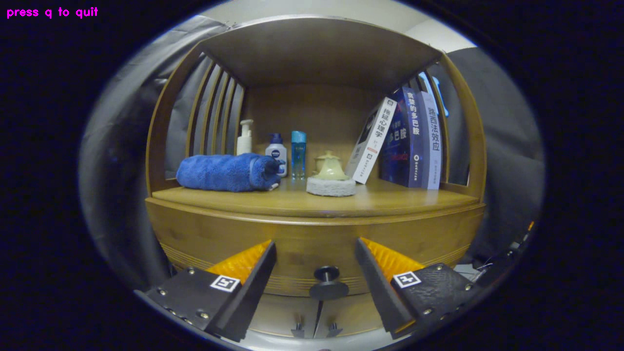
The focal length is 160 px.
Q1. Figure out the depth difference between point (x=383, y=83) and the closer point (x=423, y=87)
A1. approximately 13.2 cm

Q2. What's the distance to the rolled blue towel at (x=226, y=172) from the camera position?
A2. approximately 20.2 cm

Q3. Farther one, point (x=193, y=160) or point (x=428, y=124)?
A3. point (x=428, y=124)

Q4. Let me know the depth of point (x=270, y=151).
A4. approximately 41.9 cm

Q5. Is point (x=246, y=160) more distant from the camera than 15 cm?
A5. yep

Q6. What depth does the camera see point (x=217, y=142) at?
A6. approximately 34.4 cm

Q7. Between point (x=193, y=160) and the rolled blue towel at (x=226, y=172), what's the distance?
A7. approximately 8.2 cm

